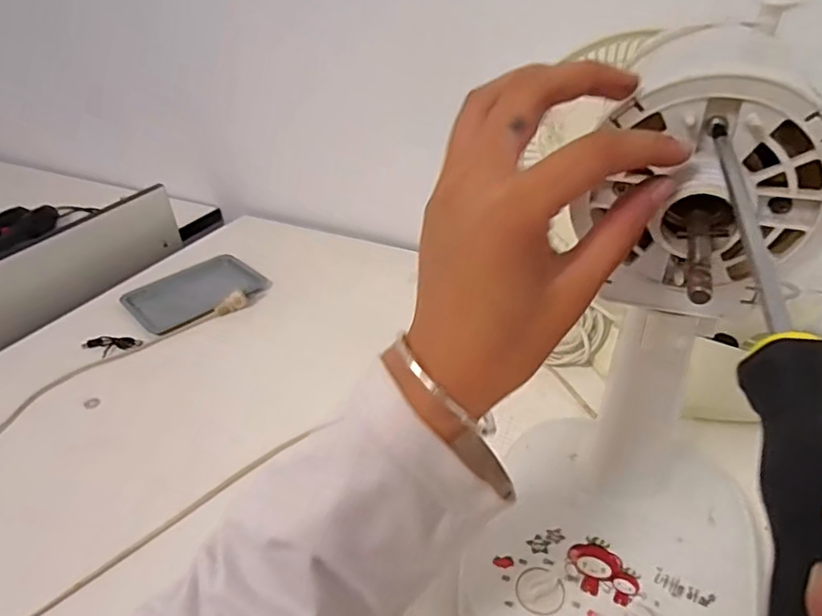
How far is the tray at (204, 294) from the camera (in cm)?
79.4
